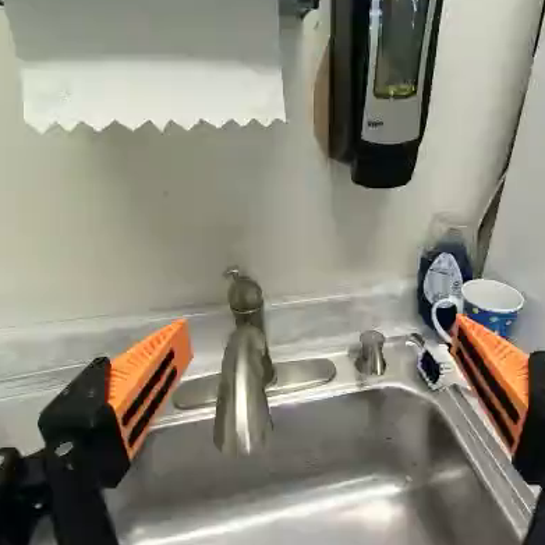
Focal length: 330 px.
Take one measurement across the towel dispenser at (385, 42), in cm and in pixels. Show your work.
Real span ~ 12.3 cm
Edges: (333, 35), (435, 49)
Span in pixels = sqrt((435 - 333)**2 + (49 - 35)**2) = 103 px
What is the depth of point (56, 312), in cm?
52.1
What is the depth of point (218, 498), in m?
0.530
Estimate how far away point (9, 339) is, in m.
0.509
